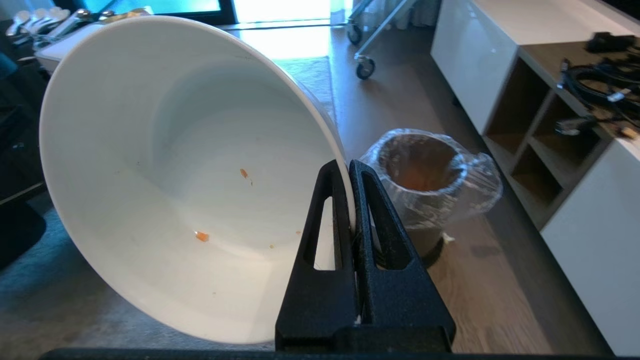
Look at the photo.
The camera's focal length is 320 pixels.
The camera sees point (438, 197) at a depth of 0.63 metres.
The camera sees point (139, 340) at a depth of 0.75 metres.
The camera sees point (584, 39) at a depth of 0.84 metres.
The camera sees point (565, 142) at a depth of 0.77 metres.
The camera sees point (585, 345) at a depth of 0.72 metres.
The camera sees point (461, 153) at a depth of 0.71 metres.
